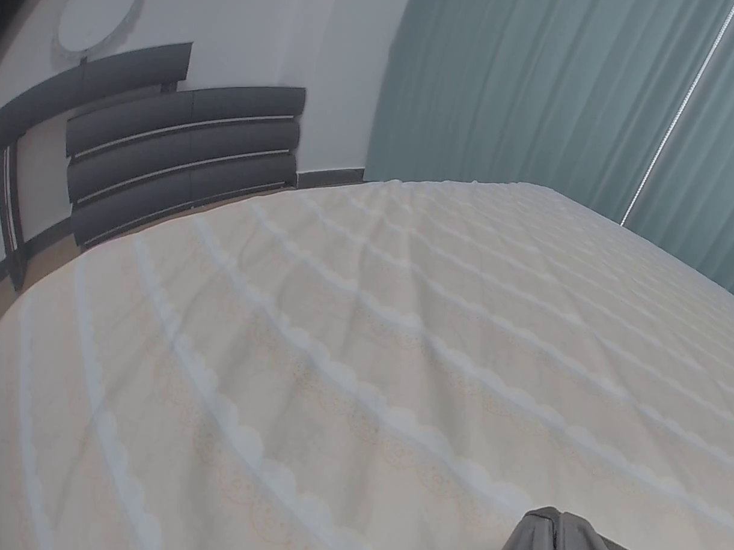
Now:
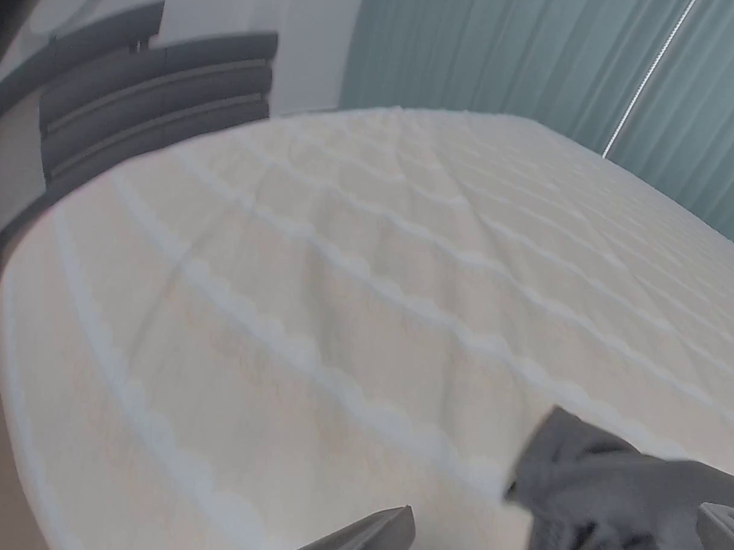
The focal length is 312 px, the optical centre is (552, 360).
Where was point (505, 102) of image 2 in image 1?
[525, 168]
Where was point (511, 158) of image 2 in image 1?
[508, 240]
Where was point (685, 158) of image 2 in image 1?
[708, 221]
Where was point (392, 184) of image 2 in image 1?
[340, 296]
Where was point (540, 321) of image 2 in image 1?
[478, 525]
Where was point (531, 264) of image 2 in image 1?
[489, 417]
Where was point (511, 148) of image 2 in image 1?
[513, 226]
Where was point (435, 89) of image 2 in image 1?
[457, 153]
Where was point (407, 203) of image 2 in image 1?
[345, 328]
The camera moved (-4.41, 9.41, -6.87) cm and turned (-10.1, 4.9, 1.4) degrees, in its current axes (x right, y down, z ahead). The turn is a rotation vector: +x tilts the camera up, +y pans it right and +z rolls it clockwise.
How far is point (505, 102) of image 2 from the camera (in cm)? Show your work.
Match in image 1: (525, 168)
Lens distortion: too large to triangulate
Depth by eye ≈ 126.7 cm
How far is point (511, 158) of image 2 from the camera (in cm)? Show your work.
Match in image 1: (508, 240)
Lens distortion: too large to triangulate
Depth by eye ≈ 51.8 cm
